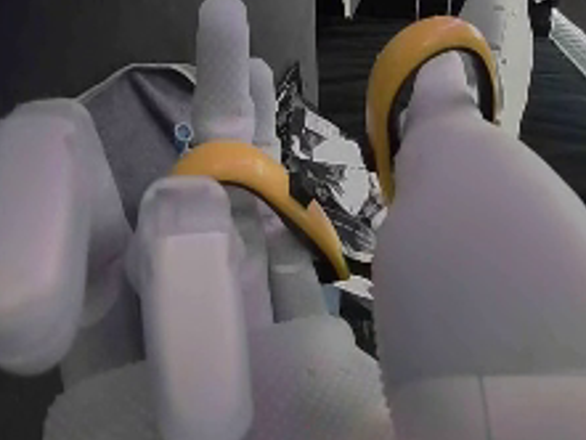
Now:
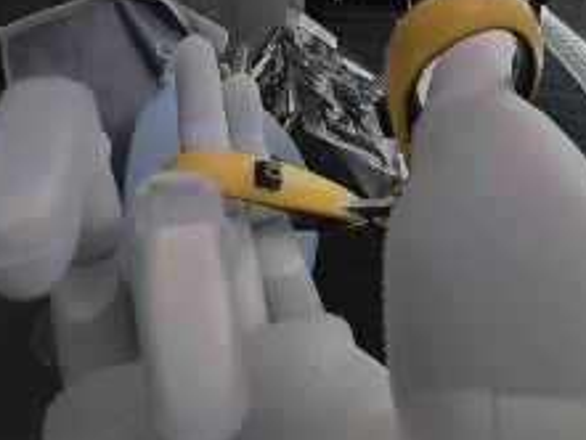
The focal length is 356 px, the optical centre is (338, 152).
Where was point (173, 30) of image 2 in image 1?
[188, 92]
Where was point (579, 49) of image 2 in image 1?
out of view
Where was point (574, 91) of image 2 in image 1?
out of view
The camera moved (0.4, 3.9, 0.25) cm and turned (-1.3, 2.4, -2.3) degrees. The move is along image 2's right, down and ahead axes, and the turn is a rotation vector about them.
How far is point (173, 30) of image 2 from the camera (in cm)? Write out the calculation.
Match in image 1: (188, 92)
Lens distortion: too large to triangulate
Depth ≈ 33.7 cm
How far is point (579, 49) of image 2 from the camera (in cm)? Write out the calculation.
Match in image 1: out of view, so can't triangulate
Depth ≈ 210.0 cm
